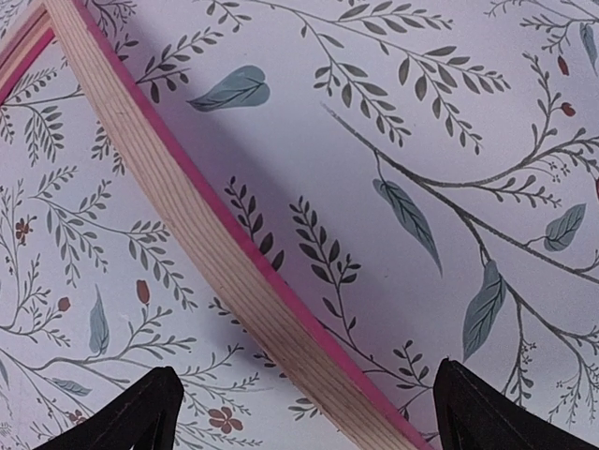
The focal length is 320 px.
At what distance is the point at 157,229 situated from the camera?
116mm

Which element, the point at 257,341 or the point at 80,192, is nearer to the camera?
the point at 257,341

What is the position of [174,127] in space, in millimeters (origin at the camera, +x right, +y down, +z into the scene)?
(-50, -38, 116)

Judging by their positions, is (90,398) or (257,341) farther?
(90,398)

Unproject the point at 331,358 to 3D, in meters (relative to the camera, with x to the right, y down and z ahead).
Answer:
(0.010, 0.043, 0.096)

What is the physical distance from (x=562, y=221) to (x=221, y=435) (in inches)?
6.81

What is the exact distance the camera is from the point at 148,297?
11.6 centimetres

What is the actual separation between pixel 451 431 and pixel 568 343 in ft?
0.258

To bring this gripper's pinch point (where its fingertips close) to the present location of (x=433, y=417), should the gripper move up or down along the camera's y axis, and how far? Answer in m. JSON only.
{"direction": "down", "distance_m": 0.028}

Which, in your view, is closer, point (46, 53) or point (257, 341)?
point (257, 341)

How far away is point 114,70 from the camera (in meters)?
0.099

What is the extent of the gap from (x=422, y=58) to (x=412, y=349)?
0.370 ft

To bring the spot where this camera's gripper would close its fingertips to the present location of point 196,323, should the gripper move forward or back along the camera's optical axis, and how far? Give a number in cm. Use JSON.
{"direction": "forward", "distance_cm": 2.1}

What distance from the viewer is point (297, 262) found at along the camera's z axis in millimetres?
112

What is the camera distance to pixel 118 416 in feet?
0.206

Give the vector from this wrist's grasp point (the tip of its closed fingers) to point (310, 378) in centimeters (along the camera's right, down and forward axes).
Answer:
(0.2, -0.1, 0.3)

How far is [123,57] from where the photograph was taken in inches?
4.63

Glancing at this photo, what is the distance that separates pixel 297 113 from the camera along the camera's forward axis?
4.42 inches

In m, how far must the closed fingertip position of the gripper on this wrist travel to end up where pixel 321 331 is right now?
0.021

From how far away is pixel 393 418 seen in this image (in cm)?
10.1

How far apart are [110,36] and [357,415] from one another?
19.6cm

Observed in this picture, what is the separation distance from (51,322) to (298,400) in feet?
0.411

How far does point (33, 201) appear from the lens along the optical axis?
0.121 metres

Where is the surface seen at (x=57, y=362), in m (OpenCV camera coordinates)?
(-0.126, 0.072, 0.121)

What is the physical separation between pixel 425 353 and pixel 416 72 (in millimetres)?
108
